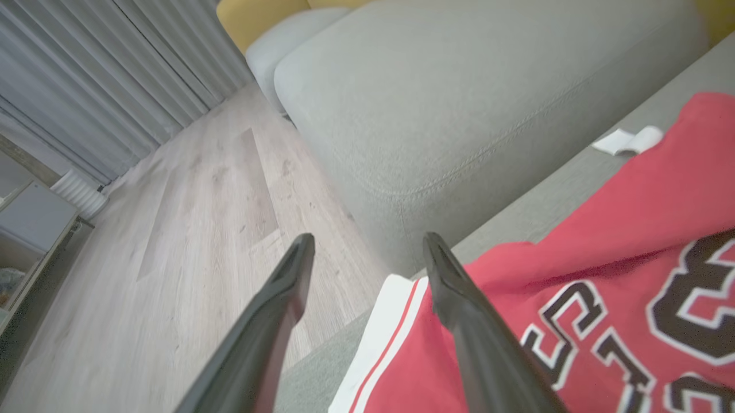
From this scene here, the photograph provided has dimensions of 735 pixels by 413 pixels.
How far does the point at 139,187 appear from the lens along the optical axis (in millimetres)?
2176

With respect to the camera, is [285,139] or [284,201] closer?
[284,201]

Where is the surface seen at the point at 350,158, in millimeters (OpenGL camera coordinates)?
(-27, 96, -439)

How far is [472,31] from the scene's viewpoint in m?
0.462

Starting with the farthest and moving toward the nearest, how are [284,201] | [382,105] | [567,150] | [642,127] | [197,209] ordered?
[197,209] → [284,201] → [382,105] → [567,150] → [642,127]

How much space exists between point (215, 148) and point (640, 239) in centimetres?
219.1

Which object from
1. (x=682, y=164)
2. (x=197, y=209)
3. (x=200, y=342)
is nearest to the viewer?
(x=682, y=164)

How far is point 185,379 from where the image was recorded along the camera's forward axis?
74.1cm

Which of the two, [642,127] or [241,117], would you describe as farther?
[241,117]

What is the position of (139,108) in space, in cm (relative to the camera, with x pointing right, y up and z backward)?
(-219.6, 107.3, -261.2)

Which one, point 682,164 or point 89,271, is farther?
point 89,271

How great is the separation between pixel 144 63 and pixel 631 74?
3.417 metres

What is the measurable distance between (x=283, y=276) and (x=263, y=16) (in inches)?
98.88

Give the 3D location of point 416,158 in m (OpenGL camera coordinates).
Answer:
(0.061, 0.077, -0.354)

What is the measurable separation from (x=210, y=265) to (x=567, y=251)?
1.137 m

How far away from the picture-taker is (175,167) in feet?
6.816

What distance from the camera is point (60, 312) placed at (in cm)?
138.3

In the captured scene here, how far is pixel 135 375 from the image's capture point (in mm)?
842

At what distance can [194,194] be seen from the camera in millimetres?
1551

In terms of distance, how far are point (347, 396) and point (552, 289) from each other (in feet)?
0.478

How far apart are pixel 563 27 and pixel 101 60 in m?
3.444

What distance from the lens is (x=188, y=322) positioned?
2.923ft

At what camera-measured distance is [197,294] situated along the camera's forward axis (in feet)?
3.162
